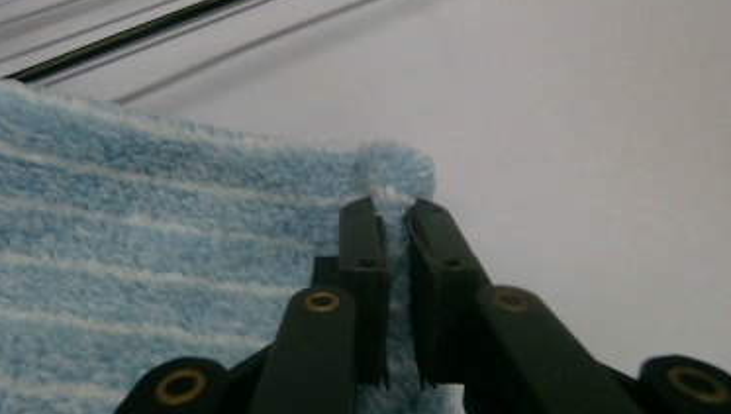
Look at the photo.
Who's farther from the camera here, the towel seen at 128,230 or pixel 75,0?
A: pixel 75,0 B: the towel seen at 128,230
A

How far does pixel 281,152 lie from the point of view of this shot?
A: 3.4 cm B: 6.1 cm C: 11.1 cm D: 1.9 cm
C

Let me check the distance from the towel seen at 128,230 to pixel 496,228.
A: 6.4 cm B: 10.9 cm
B

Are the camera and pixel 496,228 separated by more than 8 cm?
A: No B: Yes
B

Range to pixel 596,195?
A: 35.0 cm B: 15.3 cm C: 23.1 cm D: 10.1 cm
B

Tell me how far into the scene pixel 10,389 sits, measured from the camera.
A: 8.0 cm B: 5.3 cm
A

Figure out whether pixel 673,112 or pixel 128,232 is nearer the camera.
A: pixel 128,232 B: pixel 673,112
A

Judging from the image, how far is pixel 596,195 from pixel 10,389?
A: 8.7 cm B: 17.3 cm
B

